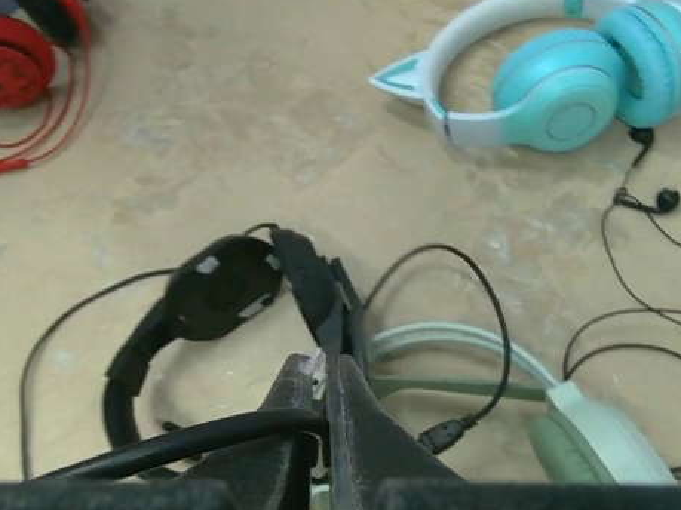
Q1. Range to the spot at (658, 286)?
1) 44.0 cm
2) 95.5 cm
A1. 1

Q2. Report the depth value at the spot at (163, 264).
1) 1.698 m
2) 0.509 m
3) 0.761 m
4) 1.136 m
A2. 2

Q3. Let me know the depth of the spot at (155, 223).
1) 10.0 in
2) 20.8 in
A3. 2

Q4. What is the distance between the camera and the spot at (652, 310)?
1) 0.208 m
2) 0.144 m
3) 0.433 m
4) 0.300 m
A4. 3

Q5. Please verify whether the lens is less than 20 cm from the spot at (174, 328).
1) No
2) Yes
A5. 1

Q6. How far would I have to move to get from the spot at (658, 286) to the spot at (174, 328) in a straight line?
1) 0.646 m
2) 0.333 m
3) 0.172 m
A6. 2

